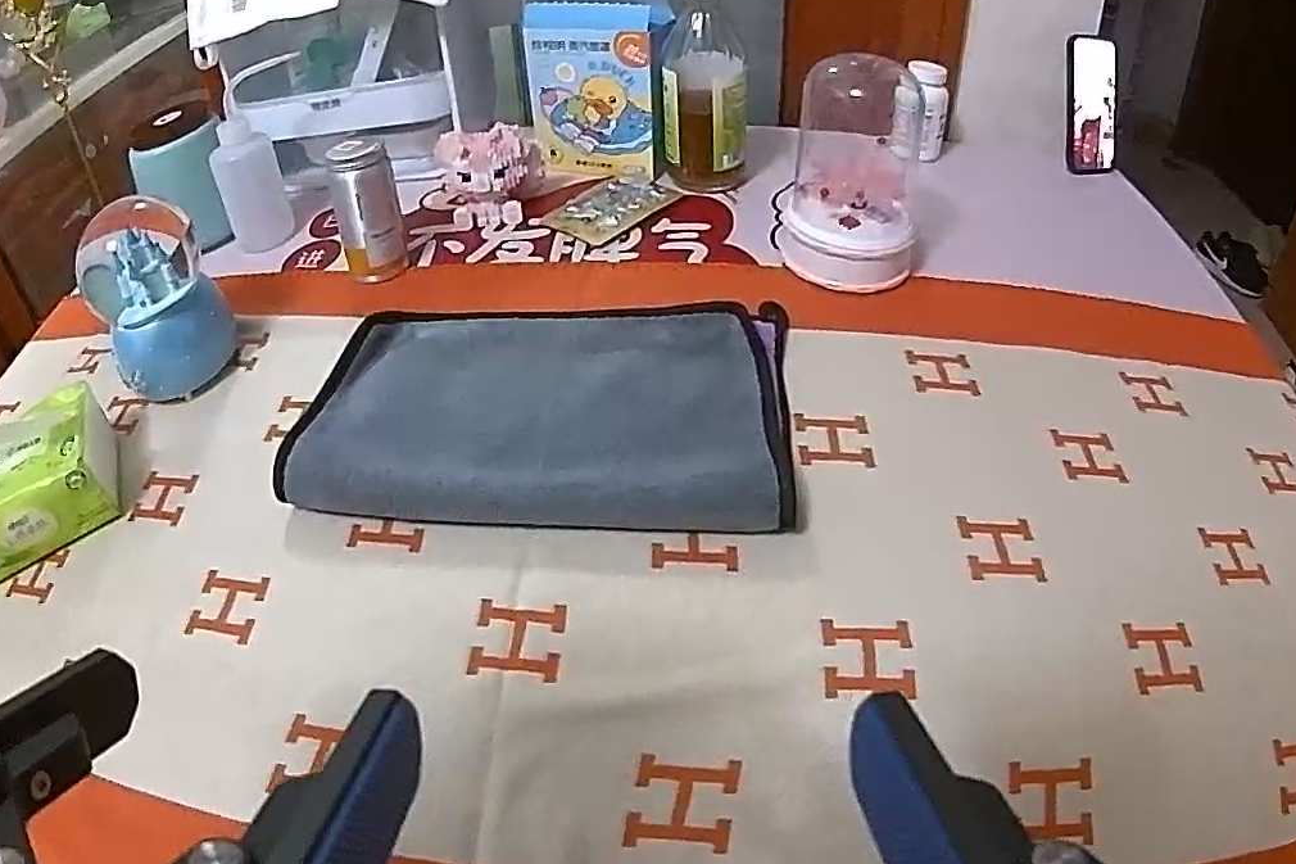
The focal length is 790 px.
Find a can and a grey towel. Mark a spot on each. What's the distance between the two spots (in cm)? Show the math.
Can: at (357, 166), depth ≈ 53.5 cm
Grey towel: at (648, 415), depth ≈ 46.6 cm
Difference across the image ≈ 29.9 cm
Depth difference = 53.5 − 46.6 = 6.9 cm
Distance = √(difference across the image² + depth difference²) = √(29.9² + 6.9²) = 30.7 cm
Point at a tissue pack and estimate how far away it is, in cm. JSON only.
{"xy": [28, 484], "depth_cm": 39.5}
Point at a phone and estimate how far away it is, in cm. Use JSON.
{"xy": [1091, 55], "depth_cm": 64.9}
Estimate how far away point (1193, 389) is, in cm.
49.3
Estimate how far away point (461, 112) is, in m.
0.669
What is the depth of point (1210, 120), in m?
2.320
